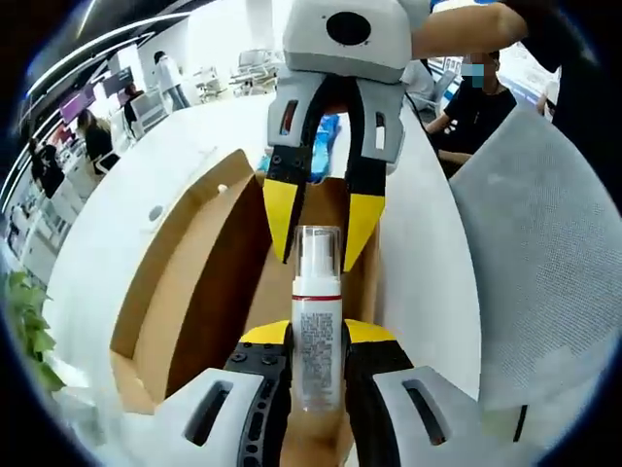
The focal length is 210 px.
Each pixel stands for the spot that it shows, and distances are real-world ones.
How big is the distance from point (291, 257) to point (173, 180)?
0.368m

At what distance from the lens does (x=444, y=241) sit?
0.944 ft

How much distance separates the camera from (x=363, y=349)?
7.8 centimetres

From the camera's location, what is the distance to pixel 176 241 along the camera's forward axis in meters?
0.271

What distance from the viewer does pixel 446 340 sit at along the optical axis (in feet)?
0.657

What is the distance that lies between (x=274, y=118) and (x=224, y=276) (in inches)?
6.45

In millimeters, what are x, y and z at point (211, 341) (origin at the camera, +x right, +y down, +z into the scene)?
(-112, 115, 172)

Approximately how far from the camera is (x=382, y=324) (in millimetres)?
221

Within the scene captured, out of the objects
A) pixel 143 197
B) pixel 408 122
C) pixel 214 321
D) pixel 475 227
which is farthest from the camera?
pixel 408 122

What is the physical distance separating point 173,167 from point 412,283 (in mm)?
589

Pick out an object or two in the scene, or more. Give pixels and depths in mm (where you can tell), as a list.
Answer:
- white table [127,233]
- open shoe box [219,293]: 190 mm
- spray bottle [317,326]: 104 mm

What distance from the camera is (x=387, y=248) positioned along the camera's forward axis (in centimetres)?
28.4

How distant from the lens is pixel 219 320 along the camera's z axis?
0.620ft

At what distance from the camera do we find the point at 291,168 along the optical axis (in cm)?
11.7

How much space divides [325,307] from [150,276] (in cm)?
27.5

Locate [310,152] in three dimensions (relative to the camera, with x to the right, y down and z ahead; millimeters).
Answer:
(-5, -49, 122)

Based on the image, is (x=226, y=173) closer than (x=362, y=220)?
No
